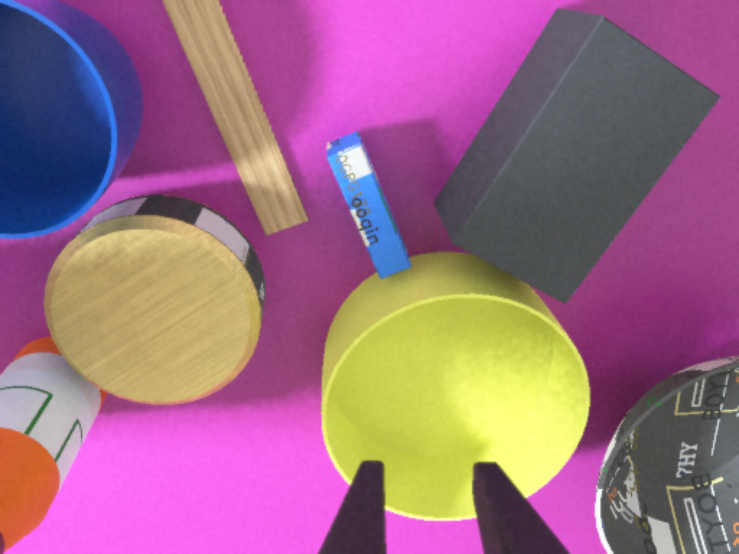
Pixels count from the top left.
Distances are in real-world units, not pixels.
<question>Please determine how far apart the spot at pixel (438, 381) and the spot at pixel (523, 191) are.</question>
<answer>Around 0.118 m</answer>
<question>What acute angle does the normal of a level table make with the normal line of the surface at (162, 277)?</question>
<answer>Around 0 degrees</answer>
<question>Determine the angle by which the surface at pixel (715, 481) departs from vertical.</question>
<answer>Around 42 degrees</answer>
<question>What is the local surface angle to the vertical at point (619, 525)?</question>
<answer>Around 33 degrees</answer>
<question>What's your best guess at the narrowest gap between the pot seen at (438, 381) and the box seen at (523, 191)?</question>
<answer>Around 0.008 m</answer>
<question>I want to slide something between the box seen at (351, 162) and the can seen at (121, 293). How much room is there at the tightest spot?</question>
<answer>Around 0.046 m</answer>
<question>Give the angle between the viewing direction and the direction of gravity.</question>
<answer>Around 24 degrees</answer>
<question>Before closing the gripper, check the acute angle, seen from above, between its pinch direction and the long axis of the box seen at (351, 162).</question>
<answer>Around 68 degrees</answer>
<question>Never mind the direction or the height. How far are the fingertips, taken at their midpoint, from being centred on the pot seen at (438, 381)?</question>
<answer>Around 0.093 m</answer>
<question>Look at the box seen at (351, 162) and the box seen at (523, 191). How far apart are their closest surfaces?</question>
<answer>Around 0.018 m</answer>
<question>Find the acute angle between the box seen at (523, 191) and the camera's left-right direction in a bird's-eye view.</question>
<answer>Around 60 degrees</answer>
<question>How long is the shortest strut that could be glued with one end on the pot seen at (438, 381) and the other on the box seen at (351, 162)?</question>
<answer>Around 0.004 m</answer>
